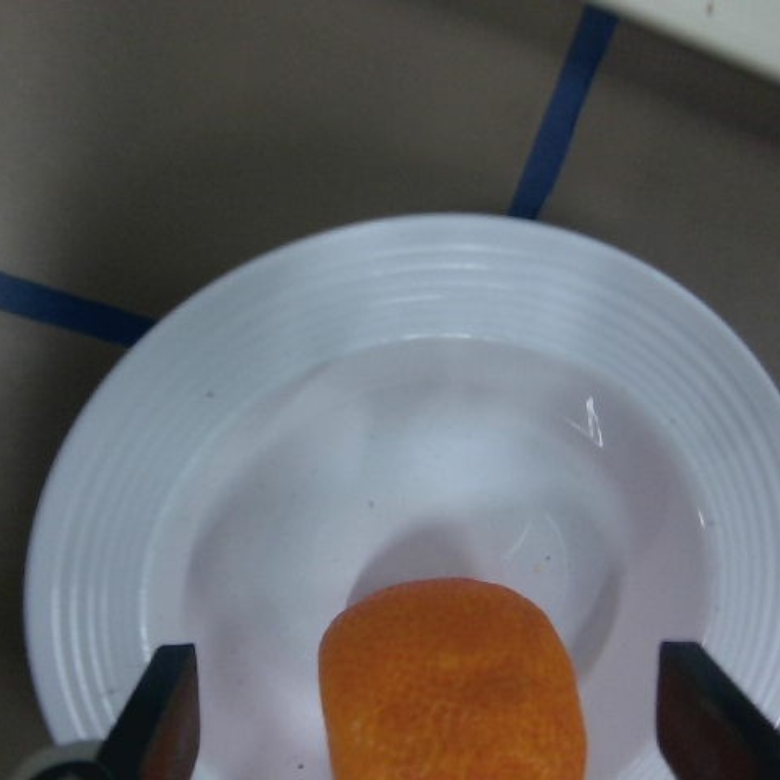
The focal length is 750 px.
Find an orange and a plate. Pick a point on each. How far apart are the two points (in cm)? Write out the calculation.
Orange: at (457, 683), depth ≈ 17.8 cm
Plate: at (407, 262), depth ≈ 18.7 cm
Offset in the image plane ≈ 10.2 cm
Depth offset = 18.7 - 17.8 = 0.9 cm
Total distance = sqrt(offset in the image plane^2 + depth offset^2) = sqrt(10.2^2 + 0.9^2) = 10.2 cm
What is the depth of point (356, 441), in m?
0.219
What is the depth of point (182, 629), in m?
0.218
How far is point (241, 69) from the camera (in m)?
0.202
